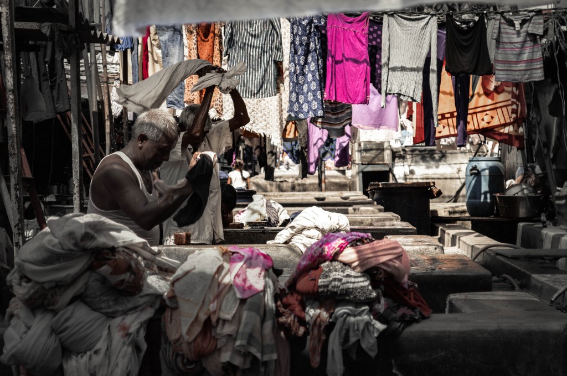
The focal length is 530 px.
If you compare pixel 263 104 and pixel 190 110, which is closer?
pixel 190 110

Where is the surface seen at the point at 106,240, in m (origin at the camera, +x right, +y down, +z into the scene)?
(-0.89, 0.27, 2.66)

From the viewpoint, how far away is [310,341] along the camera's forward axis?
9.08 feet

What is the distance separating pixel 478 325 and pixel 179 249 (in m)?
2.99

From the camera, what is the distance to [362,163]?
23.4 metres

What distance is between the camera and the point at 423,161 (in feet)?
78.1

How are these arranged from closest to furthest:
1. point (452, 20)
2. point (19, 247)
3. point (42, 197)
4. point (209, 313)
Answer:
point (209, 313) → point (19, 247) → point (452, 20) → point (42, 197)

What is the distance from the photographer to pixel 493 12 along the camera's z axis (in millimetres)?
7750

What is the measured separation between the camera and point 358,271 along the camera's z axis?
2836 mm

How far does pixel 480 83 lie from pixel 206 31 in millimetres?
4837

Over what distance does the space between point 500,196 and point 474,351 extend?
8.46 metres

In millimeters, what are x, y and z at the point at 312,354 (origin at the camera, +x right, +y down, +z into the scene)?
(149, 868, 2756)

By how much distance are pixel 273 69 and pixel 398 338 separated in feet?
18.7

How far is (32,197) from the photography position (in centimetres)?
462

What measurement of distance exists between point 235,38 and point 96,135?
8.30ft

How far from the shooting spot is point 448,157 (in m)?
23.9

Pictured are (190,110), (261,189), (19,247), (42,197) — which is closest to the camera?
(19,247)

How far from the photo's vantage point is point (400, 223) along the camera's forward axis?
7.73 metres

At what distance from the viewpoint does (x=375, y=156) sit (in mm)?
23438

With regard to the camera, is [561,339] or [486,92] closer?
[561,339]

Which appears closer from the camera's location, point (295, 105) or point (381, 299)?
point (381, 299)

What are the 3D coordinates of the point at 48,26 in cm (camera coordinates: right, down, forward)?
(-200, -137, 450)

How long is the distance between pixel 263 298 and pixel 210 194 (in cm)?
275
